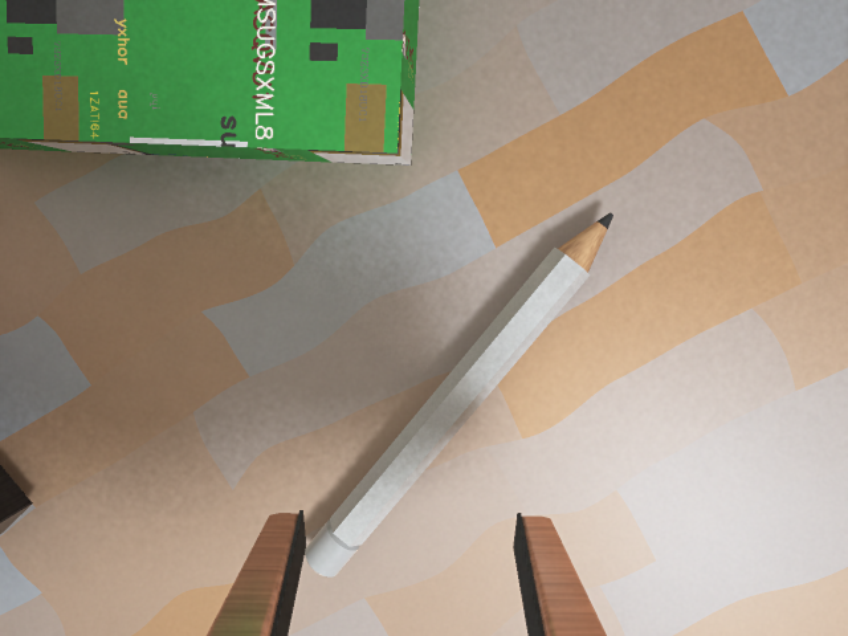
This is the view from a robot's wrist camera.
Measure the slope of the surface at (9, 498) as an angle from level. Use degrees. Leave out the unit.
76
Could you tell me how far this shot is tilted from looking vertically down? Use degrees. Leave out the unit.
9
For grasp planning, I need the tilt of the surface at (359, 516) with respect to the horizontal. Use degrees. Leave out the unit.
1
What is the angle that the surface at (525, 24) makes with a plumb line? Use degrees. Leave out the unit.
90
